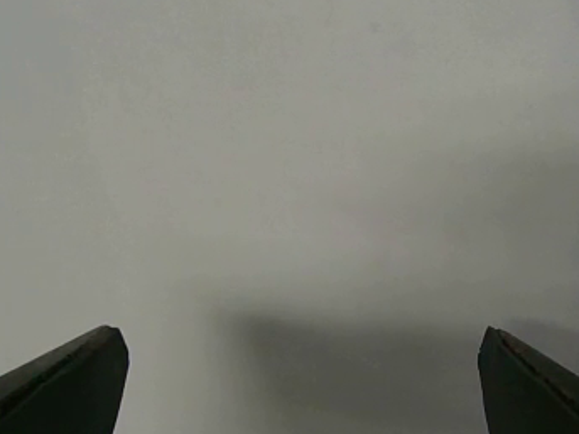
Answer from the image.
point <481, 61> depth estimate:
16cm
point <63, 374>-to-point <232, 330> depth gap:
8cm
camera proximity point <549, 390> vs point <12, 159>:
Point <549, 390>
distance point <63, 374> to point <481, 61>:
12cm
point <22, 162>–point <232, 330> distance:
8cm
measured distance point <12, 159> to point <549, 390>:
17cm
